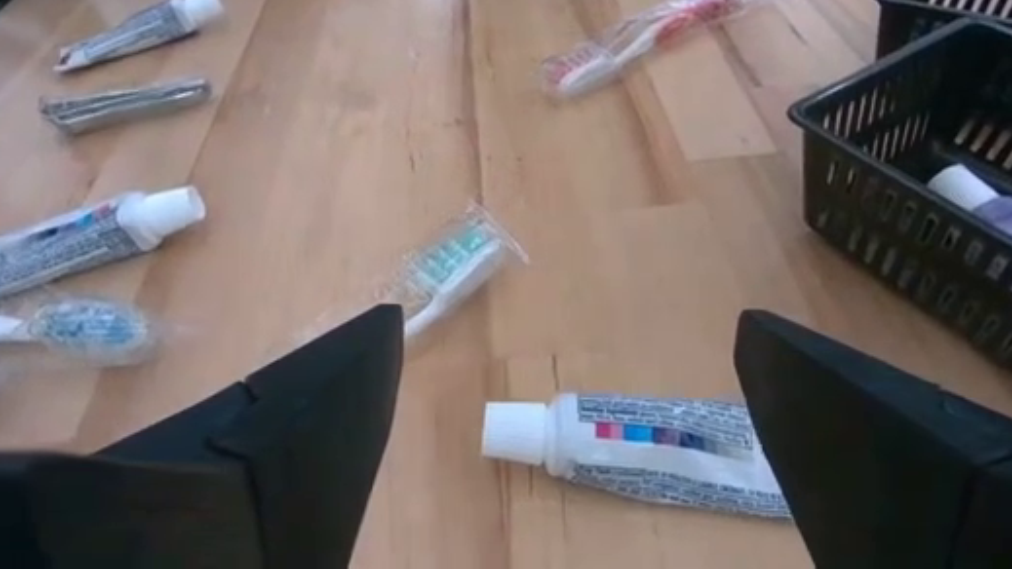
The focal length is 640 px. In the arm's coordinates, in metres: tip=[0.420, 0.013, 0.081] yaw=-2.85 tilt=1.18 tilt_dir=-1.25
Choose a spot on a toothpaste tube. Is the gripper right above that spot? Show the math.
Toothpaste tube: at (636, 439)
Going straight down, the gripper lands at: (586, 539)
Gap right in the picture ≈ 0.015 m
Gap up in the picture ≈ 0.018 m
Picture right, in the arm's axes = (cos(yaw), sin(yaw)) = (cos(-2.85), sin(-2.85)) = (-0.958, -0.287)
Picture up, in the arm's axes = (-sin(yaw), cos(yaw)) = (0.287, -0.958)
Move = gap right × picture right + gap up × picture up = 0.015 × (-0.958, -0.287) + 0.018 × (0.287, -0.958) = (-0.009, -0.022) m
Target = tip + move = (0.420, 0.013) + (-0.009, -0.022) = (0.411, -0.009) m
Length of the move = √((-0.009)² + (-0.022)²) = 0.024 m
Lined up (within 0.02 m)? 0.024 ≥ 0.02, so no
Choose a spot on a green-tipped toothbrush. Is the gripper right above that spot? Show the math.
Green-tipped toothbrush: at (455, 265)
Going straight down, the gripper lands at: (586, 539)
Gap right in the picture ≈ -0.041 m
Gap up in the picture ≈ 0.089 m
Picture right, in the arm's axes = (cos(yaw), sin(yaw)) = (cos(-2.85), sin(-2.85)) = (-0.958, -0.287)
Picture up, in the arm's axes = (-sin(yaw), cos(yaw)) = (0.287, -0.958)
Move = gap right × picture right + gap up × picture up = -0.041 × (-0.958, -0.287) + 0.089 × (0.287, -0.958) = (0.065, -0.073) m
Target = tip + move = (0.420, 0.013) + (0.065, -0.073) = (0.485, -0.060) m
Length of the move = √(0.065² + (-0.073)²) = 0.098 m
Lined up (within 0.02 m)? 0.098 ≥ 0.02, so no
